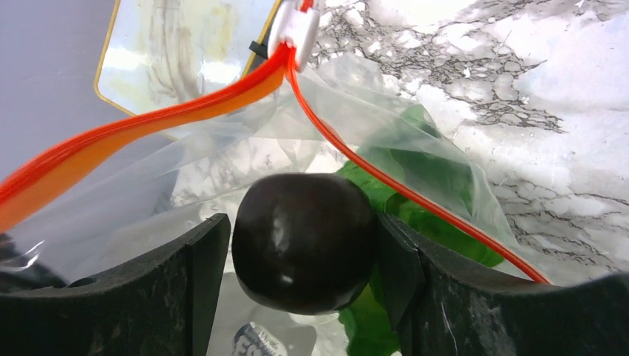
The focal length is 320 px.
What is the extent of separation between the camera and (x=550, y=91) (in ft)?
0.80

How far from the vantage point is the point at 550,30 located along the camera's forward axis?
24.7cm

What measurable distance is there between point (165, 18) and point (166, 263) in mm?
487

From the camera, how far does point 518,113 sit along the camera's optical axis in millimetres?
256

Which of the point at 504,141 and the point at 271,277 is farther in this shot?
the point at 504,141

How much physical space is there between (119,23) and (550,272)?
1.964ft

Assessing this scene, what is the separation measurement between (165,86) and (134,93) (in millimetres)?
55

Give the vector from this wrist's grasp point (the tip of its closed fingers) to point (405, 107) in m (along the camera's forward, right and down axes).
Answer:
(0.170, 0.095, -0.091)

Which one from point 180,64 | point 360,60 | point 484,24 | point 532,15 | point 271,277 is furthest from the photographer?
point 180,64

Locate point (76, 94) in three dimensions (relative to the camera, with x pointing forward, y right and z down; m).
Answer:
(0.527, -0.399, -0.142)

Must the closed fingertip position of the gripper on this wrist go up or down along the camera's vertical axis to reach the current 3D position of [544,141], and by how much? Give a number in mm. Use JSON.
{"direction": "up", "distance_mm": 48}

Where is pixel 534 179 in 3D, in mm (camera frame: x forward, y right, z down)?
(244, 167, -1)

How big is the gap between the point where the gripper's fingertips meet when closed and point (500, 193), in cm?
19.1

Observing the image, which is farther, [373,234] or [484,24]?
[484,24]

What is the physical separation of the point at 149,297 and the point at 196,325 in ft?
0.11

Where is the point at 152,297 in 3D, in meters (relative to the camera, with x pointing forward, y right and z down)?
(0.078, -0.040, 0.028)

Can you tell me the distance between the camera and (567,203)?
22.9cm

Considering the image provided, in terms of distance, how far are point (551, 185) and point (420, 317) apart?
0.689ft

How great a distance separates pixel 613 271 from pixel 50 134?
2.390 feet

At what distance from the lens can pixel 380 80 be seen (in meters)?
0.35

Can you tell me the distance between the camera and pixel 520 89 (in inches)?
10.10

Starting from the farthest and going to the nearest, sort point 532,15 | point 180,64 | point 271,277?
point 180,64, point 532,15, point 271,277

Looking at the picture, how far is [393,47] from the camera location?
34.0cm

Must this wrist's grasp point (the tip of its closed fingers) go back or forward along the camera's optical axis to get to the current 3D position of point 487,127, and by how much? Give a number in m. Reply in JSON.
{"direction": "forward", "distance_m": 0.121}

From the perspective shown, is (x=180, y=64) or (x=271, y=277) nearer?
(x=271, y=277)

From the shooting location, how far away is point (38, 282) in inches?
3.18

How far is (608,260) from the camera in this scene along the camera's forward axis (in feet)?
0.69
